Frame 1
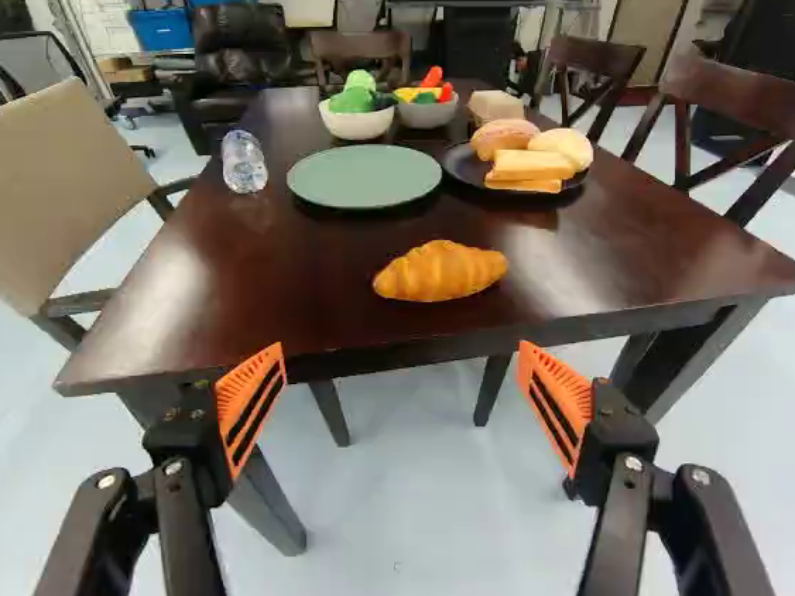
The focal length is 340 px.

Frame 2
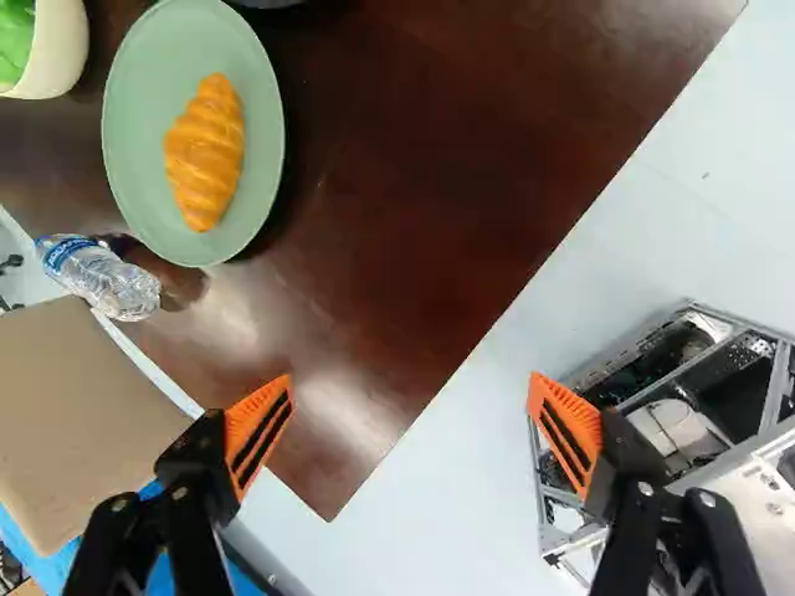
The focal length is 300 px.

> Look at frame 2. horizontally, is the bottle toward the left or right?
Left.
